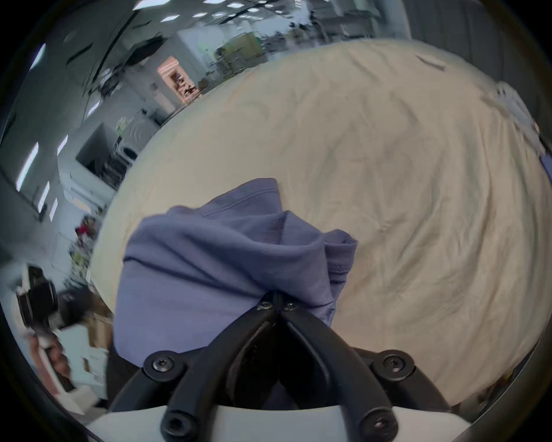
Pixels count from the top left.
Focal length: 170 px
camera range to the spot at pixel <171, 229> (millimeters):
126
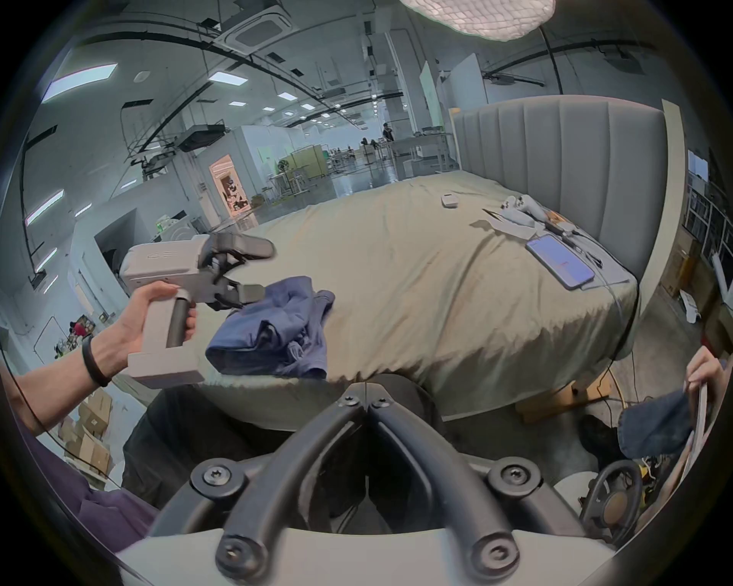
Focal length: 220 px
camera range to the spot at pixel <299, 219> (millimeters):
1000
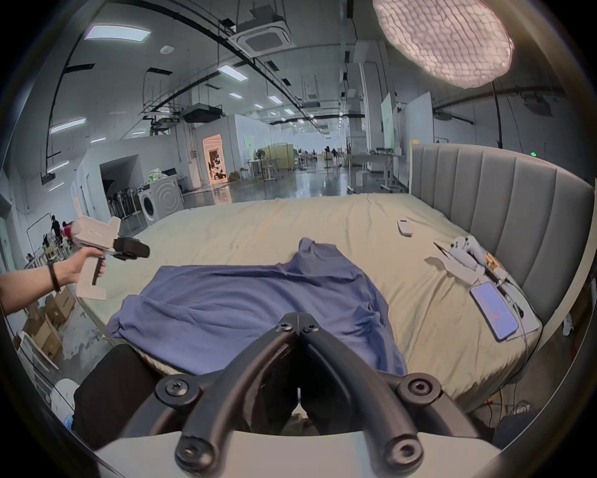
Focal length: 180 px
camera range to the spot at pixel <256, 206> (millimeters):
1084
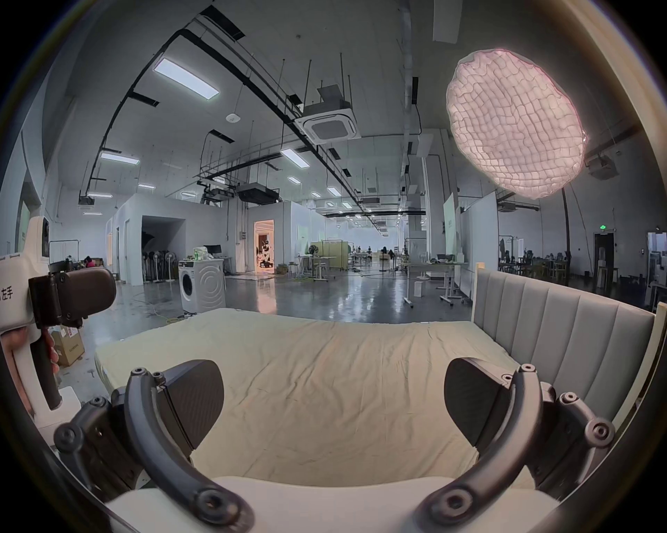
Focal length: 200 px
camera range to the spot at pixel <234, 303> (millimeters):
3470
